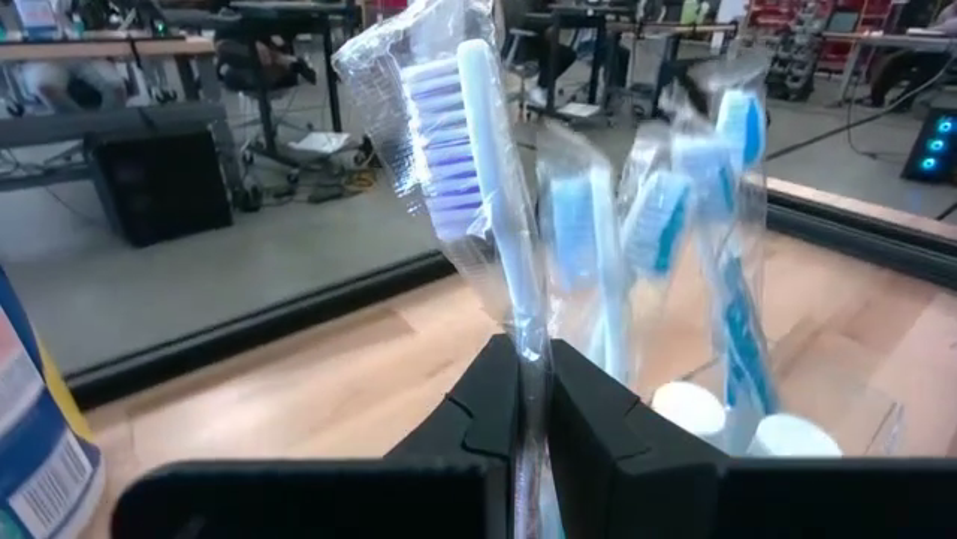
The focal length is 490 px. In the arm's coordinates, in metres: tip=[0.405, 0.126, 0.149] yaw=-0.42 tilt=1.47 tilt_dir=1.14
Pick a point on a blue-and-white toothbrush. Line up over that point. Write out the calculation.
Blue-and-white toothbrush: at (467, 166)
Where the gripper would land: (527, 358)
Offset right in the image ≈ -0.018 m
Offset up in the image ≈ 0.006 m
Image right, in the arm's axes = (cos(yaw), sin(yaw)) = (cos(-0.42), sin(-0.42)) = (0.913, -0.408)
Image up, in the arm's axes = (-sin(yaw), cos(yaw)) = (0.408, 0.913)
Move = offset right · image right + offset up · image up = -0.018 · (0.913, -0.408) + 0.006 · (0.408, 0.913) = (-0.014, 0.013) m
Goal = tip + move = (0.405, 0.126) + (-0.014, 0.013) = (0.391, 0.139) m
Distance to move = √((-0.014)² + 0.013²) = 0.019 m
Already lined up (within 0.02 m)? 0.019 < 0.02, so yes
